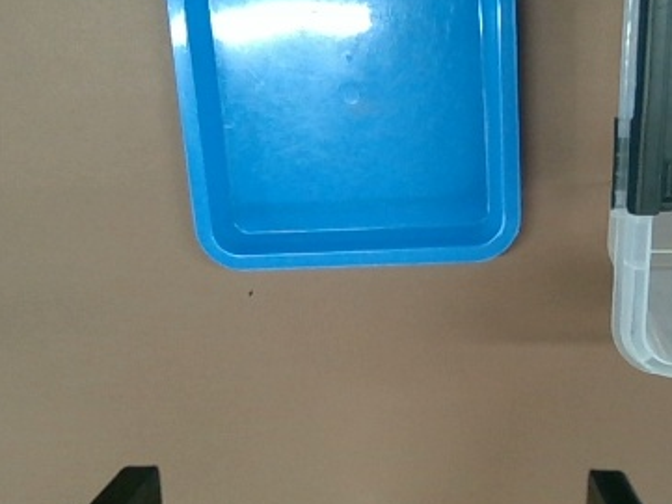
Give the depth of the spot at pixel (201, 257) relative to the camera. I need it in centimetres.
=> Approx. 64 centimetres.
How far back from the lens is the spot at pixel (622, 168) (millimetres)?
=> Approx. 404 millimetres.
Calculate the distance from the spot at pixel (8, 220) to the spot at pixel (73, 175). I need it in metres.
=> Approx. 0.07 metres.
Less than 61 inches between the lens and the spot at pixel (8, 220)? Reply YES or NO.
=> YES.
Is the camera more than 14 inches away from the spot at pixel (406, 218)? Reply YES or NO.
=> YES.
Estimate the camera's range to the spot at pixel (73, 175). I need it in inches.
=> Approx. 25 inches.
